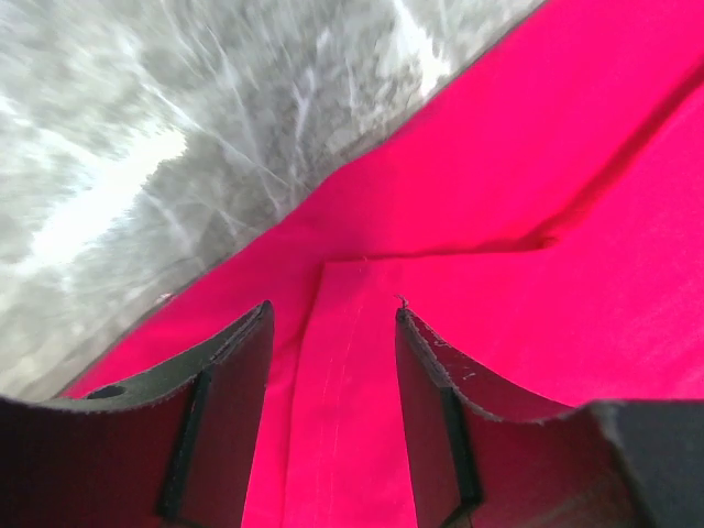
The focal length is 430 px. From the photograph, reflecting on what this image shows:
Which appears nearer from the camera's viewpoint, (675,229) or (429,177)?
(429,177)

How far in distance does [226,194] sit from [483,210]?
4.52 inches

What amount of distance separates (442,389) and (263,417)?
143 mm

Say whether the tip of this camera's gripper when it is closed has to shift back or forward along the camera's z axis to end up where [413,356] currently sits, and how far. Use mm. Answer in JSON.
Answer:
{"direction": "back", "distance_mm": 42}

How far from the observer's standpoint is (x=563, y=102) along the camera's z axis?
0.19 meters

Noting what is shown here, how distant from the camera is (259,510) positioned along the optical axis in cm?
21.4

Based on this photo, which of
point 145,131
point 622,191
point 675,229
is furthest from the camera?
point 675,229

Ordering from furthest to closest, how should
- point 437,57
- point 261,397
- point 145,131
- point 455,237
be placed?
point 455,237
point 437,57
point 145,131
point 261,397

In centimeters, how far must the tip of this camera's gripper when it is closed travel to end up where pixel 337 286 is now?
4.3

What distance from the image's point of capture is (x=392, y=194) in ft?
0.61

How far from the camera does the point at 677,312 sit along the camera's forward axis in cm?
26.3

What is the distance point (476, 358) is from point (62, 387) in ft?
0.63

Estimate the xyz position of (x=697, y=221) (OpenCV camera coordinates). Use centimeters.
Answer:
(20.0, -2.6, 24.5)

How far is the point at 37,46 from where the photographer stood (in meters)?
0.14

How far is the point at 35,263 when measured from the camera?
15.8cm

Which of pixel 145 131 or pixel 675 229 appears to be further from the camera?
pixel 675 229

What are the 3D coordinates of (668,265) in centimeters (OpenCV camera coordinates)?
(18.6, -0.1, 24.9)

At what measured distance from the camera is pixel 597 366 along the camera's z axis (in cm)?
25.7

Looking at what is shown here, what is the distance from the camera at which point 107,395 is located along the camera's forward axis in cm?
7.3

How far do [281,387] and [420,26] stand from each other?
0.545 feet

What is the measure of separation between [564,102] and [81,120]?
19.8 centimetres

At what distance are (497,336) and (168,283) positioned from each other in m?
0.16

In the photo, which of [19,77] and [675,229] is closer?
[19,77]

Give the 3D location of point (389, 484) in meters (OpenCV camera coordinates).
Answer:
(0.021, 0.117, 0.231)

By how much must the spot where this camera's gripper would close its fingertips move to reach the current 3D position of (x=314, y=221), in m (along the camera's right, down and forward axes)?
(-0.009, -0.036, 0.031)

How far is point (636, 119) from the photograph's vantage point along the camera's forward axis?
207 millimetres

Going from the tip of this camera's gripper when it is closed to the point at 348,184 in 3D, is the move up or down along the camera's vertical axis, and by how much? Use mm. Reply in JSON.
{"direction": "up", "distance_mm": 52}
